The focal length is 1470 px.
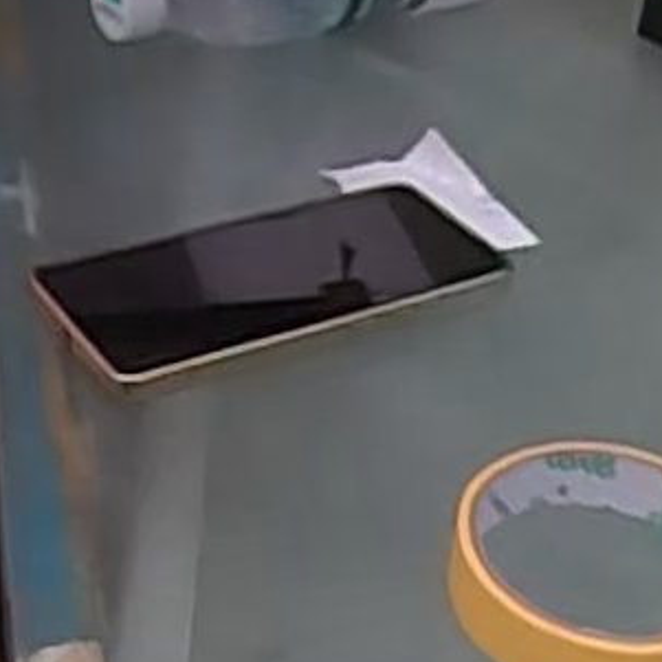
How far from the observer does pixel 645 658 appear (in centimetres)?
36.9

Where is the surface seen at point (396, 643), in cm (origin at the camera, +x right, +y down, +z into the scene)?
(3.0, 14.1, 65.1)

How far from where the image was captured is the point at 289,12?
2.415 feet

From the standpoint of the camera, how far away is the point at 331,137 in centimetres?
80.1

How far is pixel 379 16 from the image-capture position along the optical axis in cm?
73.8

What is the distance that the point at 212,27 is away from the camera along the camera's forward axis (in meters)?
0.705

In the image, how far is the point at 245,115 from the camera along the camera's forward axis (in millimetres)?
787

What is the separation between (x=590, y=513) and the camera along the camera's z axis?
0.447m

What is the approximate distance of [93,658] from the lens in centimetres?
37.6

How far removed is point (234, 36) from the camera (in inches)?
27.97

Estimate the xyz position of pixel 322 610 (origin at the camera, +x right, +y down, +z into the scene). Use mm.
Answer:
(-4, 125, 647)

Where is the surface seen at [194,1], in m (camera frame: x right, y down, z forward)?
(-0.062, -0.150, 0.696)
